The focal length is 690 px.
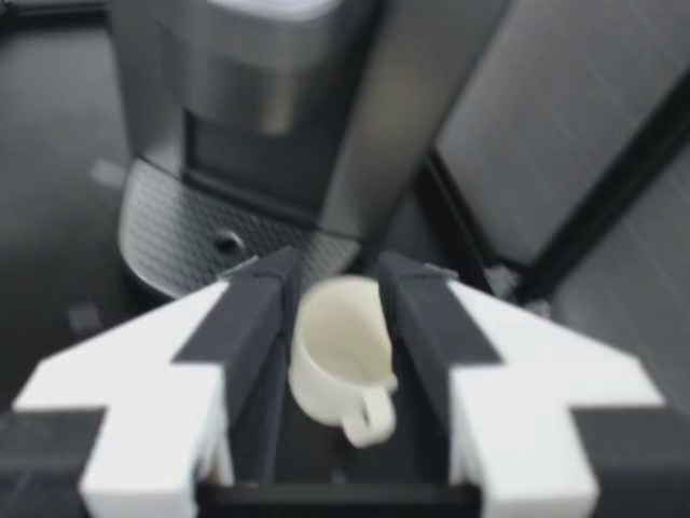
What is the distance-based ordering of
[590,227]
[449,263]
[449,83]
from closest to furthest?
1. [449,83]
2. [590,227]
3. [449,263]

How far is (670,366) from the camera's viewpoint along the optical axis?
460 millimetres

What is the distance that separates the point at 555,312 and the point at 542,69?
7.69 inches

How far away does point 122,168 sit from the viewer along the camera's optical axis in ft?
1.881

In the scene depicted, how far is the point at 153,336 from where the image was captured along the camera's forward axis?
0.078 meters

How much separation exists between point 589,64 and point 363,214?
0.188 m

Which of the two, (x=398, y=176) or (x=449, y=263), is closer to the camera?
(x=398, y=176)

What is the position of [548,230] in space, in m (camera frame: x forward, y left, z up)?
(0.547, -0.165, 0.031)

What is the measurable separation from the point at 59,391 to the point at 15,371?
440 millimetres

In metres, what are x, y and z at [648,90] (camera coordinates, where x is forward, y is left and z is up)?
(0.431, -0.193, 0.112)

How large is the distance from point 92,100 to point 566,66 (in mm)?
400

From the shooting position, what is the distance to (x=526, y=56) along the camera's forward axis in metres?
0.541

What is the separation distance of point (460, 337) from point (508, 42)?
20.98 inches

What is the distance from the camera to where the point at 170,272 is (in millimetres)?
489

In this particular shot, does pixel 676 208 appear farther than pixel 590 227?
No

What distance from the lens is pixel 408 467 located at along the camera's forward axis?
1.566ft

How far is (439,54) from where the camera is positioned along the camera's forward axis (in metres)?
0.366

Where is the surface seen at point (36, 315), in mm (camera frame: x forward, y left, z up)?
(485, 216, -33)

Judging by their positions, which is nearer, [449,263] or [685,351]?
[685,351]

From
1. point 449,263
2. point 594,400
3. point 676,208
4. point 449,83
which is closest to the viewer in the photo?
point 594,400

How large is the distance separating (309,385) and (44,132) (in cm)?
32.9

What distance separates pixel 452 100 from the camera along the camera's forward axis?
1.294ft

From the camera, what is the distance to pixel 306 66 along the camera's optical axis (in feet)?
1.101
